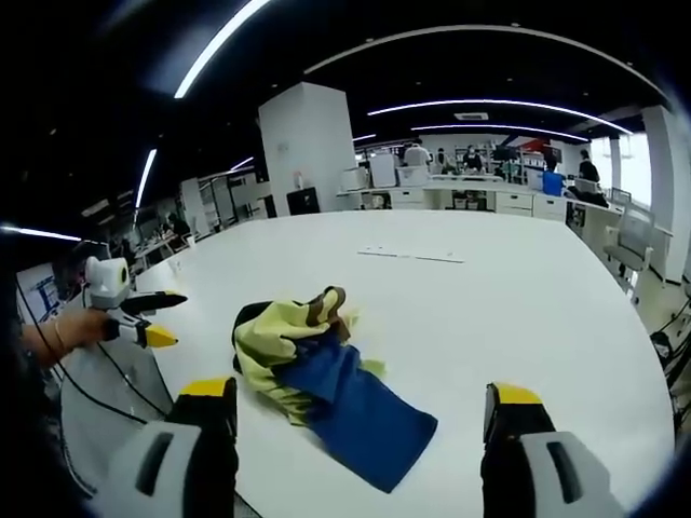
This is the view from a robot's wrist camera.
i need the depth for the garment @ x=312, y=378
218 mm

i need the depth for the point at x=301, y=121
2421 mm

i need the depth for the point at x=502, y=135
4498 mm

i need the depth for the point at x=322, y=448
177 mm

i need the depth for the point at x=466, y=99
3225 mm

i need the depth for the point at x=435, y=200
2643 mm

